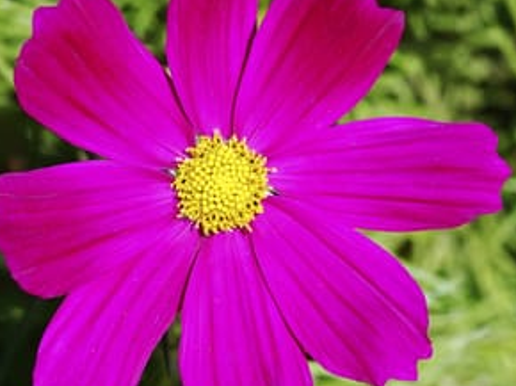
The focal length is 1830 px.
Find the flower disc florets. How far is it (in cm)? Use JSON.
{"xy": [221, 184], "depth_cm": 26.6}
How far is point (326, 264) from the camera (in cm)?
26.5
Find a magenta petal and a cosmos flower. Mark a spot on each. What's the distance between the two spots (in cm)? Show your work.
Magenta petal: at (395, 173), depth ≈ 26.5 cm
Cosmos flower: at (226, 196), depth ≈ 26.7 cm
Difference in the image plane ≈ 2.5 cm
Depth difference = 26.7 - 26.5 = 0.2 cm
Straight-line distance = √(difference in the image plane² + depth difference²) = √(2.5² + 0.2²) = 2.5 cm
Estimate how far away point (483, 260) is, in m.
0.385
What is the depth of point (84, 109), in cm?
25.9
